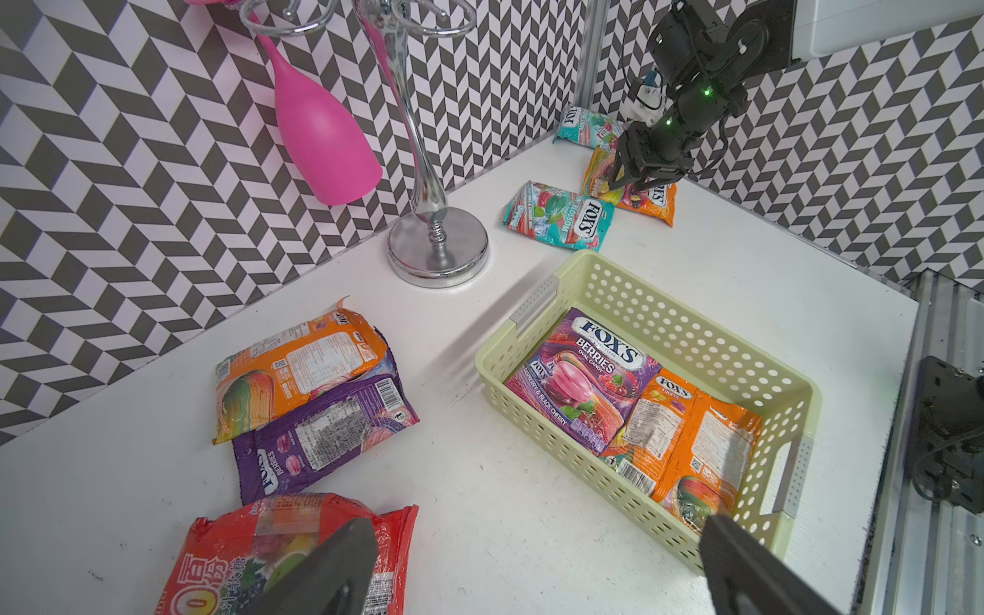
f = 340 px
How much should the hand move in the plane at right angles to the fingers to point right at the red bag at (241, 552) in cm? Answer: 21.2 centimeters left / 17.1 centimeters down
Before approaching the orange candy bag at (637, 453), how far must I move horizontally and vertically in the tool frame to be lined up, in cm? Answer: 12.0 centimeters right / 17.7 centimeters down
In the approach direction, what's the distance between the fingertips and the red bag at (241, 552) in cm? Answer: 9.8 centimeters
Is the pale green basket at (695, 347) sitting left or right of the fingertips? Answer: right
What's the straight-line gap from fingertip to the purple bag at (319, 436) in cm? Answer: 32.2 centimeters
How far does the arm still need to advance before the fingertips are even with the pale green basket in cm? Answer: 28.5 centimeters
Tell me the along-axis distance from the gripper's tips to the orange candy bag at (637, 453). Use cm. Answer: 19.7 centimeters
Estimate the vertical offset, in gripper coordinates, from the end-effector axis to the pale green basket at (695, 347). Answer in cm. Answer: 11.0 centimeters down
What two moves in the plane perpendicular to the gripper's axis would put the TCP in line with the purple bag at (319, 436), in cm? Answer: 19.9 centimeters left / 15.8 centimeters down
